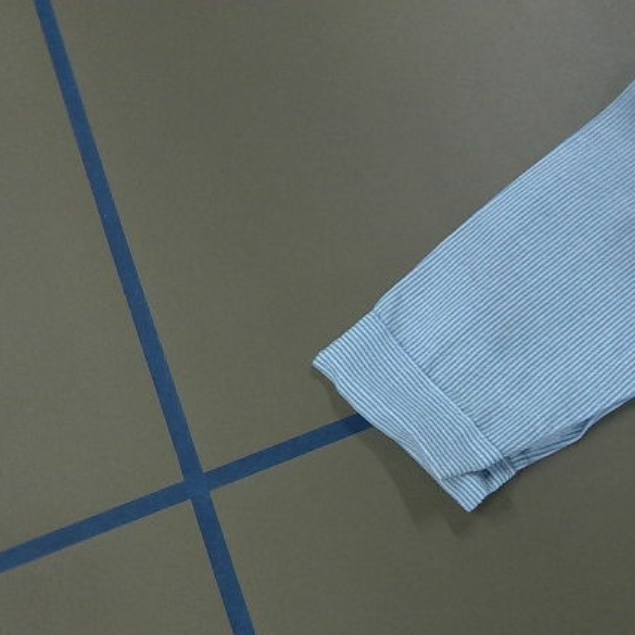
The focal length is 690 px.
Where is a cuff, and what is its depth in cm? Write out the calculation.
Location: (374, 373)
Opposite edges: (341, 335), (486, 496)
Apparent size = √((486 - 341)² + (496 - 335)²) = 217 px
Actual size ≈ 11.2 cm
Distance from the camera = focal length × actual size / apparent size = 690 × 11.2 / 217 = 35.6 cm
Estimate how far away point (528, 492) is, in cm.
35.6
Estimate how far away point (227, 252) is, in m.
0.389
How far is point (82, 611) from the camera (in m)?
0.338
